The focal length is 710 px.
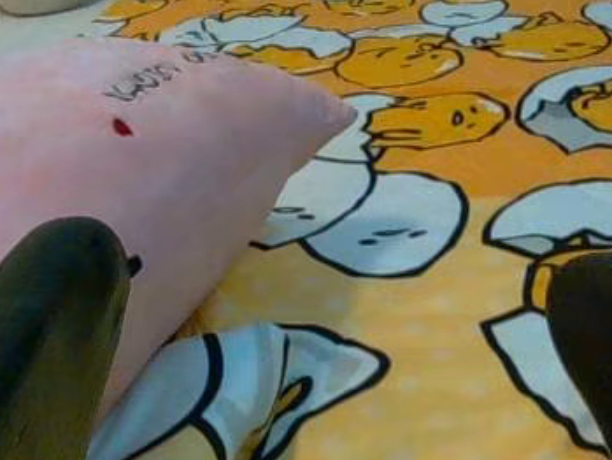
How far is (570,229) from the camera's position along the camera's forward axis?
0.445 m

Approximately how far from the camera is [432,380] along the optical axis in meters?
0.340

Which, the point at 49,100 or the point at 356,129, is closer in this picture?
the point at 49,100

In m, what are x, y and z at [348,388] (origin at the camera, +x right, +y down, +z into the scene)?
(0.019, 0.074, 0.338)

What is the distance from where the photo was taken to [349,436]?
31.4cm

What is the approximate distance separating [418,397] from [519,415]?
44mm

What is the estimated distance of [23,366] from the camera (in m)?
0.068

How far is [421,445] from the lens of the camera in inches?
12.08

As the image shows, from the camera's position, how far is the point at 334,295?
0.405 meters

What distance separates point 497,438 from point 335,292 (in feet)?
0.428

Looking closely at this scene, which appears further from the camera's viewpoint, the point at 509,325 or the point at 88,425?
the point at 509,325

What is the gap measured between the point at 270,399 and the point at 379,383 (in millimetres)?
61

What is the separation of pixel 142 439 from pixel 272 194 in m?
0.151

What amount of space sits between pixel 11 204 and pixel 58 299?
163 mm

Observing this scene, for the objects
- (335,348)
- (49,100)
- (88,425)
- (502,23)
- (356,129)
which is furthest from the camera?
(502,23)

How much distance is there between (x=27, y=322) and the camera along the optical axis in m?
0.072

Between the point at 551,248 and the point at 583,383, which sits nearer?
the point at 583,383

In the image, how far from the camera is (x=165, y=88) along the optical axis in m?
0.309

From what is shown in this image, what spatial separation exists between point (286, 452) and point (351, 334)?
84 millimetres

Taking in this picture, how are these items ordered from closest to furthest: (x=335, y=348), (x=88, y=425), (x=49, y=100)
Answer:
1. (x=88, y=425)
2. (x=49, y=100)
3. (x=335, y=348)

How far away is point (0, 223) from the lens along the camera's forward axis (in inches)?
8.68

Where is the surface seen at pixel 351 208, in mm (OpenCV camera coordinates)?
(30, -14, 495)

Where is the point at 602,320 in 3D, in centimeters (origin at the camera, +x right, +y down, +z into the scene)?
(3.8, 1.2, 9.4)
